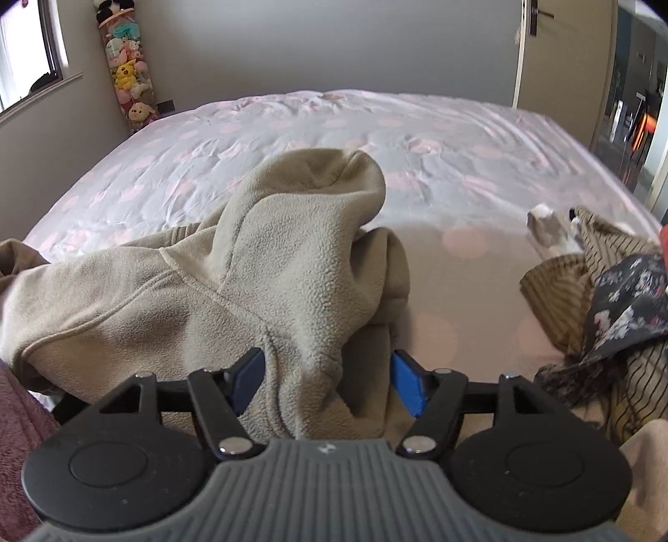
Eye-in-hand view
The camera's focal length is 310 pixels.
- distance from camera to the point at (178,82): 5 ft.
- closest between the point at (411,454) and the point at (189,44): The point at (411,454).
- camera range to the point at (487,308): 1 ft.
- depth reading for the point at (526,106): 4 ft.
- depth to the point at (460,87): 5 ft.
- depth to the point at (296,23): 4 ft.
- measured distance the point at (411,454) to the point at (526,106): 7 ft.
